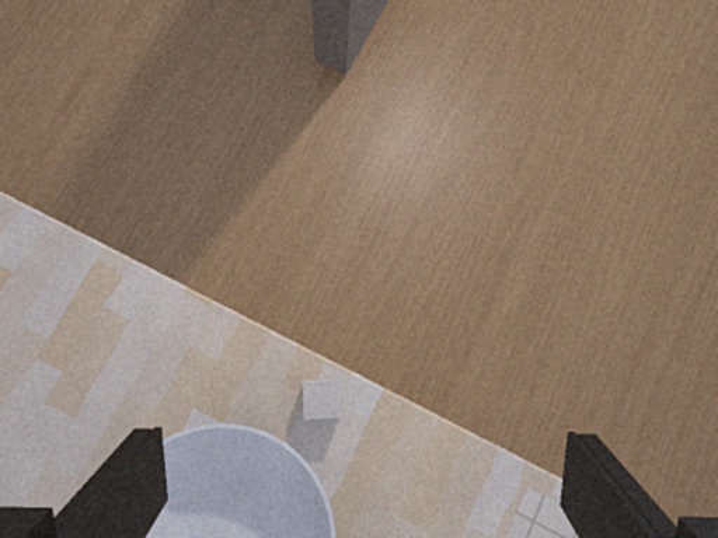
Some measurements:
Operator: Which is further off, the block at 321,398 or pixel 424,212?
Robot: pixel 424,212
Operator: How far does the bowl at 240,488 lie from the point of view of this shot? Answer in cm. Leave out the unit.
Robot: 38
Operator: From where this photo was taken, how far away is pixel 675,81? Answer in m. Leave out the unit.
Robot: 1.25
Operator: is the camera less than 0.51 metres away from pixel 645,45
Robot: no
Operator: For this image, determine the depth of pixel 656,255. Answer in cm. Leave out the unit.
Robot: 117
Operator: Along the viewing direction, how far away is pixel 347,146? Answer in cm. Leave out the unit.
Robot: 117
